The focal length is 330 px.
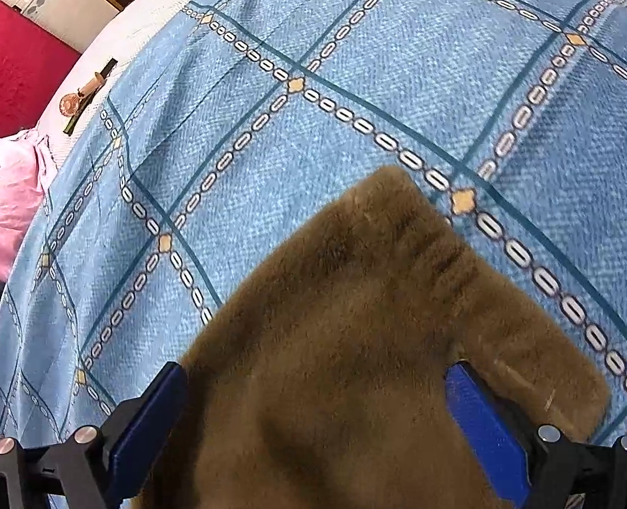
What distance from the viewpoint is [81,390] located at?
0.198 metres

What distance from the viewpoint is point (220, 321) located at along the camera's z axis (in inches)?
5.60

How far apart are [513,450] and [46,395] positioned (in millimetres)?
369

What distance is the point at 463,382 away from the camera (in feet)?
0.308

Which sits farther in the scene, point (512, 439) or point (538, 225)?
point (538, 225)

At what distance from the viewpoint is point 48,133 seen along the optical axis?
114.8cm

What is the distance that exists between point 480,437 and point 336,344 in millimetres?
65

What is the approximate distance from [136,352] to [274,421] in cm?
11.2

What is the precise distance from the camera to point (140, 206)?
0.656ft

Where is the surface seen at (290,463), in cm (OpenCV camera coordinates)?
(-1.0, 9.0, 12.1)

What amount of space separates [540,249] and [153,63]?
317 millimetres

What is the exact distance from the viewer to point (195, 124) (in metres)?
0.197

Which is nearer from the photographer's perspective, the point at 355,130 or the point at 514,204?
the point at 514,204

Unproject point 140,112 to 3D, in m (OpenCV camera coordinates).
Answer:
(-0.138, -0.117, 0.221)

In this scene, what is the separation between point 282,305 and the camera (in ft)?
0.451

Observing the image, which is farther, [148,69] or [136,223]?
[148,69]

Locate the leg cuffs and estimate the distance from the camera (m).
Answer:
(371, 299), 0.125 m

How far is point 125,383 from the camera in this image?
18.1 cm
